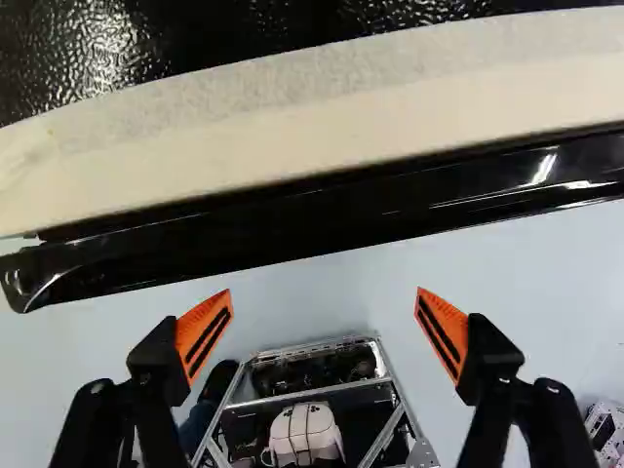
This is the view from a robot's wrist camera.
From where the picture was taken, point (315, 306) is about 958 mm away.
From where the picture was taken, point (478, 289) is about 927 mm away.
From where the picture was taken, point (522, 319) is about 945 mm away.
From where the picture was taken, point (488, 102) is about 114 mm away.
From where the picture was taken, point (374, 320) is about 958 mm away.
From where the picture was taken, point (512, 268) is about 915 mm away.
